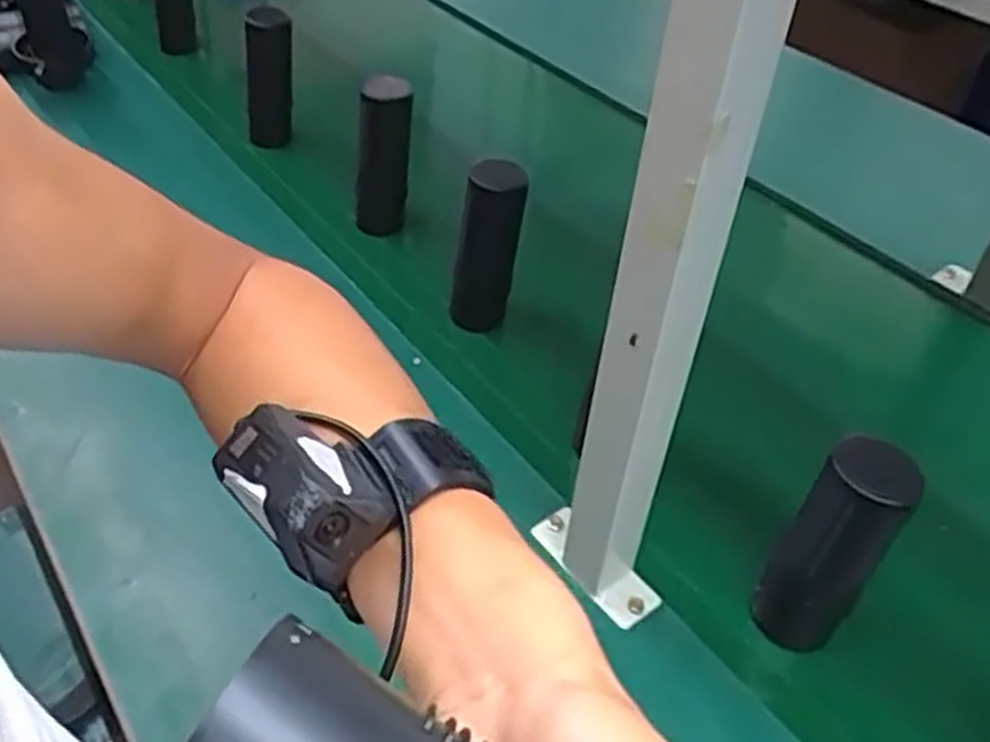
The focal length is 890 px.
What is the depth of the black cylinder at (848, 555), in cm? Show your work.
Edges: (894, 444), (772, 641)
Real size ≈ 15.3 cm
Size in pixels = √((894 - 772)² + (641 - 444)²) = 232 px
Depth = focal length · real size / size in pixels = 890 · 15.3 / 232 = 58.7 cm
